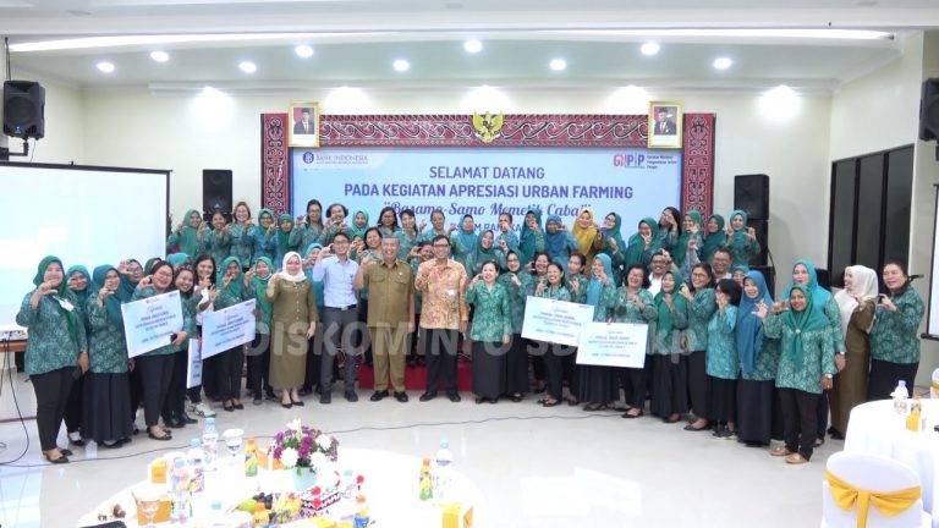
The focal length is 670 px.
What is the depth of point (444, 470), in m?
2.63
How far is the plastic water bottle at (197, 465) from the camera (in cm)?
274.8
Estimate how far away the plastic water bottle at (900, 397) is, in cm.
354.3
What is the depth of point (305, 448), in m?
2.71
